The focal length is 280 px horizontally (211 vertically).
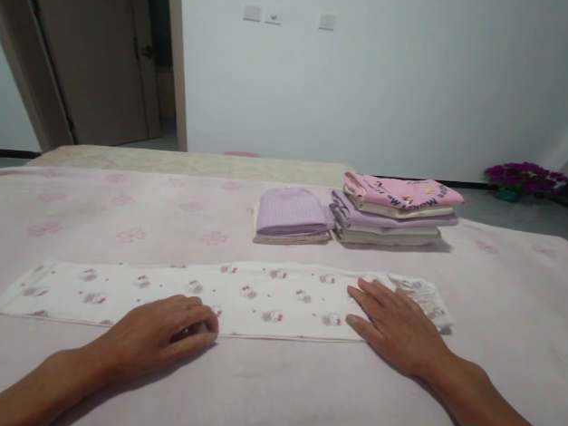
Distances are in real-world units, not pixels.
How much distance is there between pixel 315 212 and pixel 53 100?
2.093 meters

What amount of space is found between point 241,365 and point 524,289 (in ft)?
1.658

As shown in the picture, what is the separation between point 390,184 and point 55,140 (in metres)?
2.249

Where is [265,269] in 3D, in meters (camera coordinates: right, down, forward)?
(-0.030, 0.120, 0.465)

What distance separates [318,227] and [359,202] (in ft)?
0.321

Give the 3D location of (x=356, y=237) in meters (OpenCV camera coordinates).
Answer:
(0.143, 0.063, 0.561)

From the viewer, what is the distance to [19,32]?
1.336 m

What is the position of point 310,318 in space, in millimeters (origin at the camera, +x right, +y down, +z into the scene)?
(36, 189, 400)

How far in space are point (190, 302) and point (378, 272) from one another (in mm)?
309

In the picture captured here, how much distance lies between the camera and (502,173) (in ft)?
7.037

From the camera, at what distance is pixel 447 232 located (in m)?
0.688

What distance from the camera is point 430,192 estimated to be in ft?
1.717

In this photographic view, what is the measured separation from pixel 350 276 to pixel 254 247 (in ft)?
0.610

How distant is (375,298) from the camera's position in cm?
42.7

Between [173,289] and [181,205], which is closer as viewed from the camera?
[173,289]

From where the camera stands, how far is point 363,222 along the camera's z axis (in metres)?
0.534

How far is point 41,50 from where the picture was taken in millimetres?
1492

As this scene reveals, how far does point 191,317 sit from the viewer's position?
1.078 ft

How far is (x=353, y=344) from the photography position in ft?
1.231
